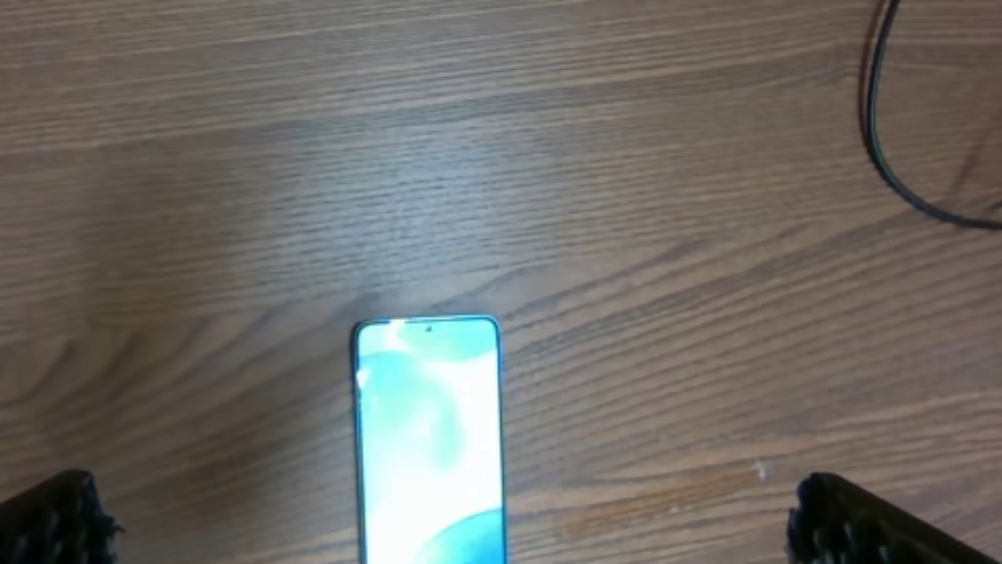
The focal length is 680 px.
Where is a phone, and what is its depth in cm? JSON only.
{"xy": [426, 357], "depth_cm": 34.2}
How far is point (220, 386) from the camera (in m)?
0.332
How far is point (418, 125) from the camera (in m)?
0.350
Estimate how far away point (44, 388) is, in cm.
31.7
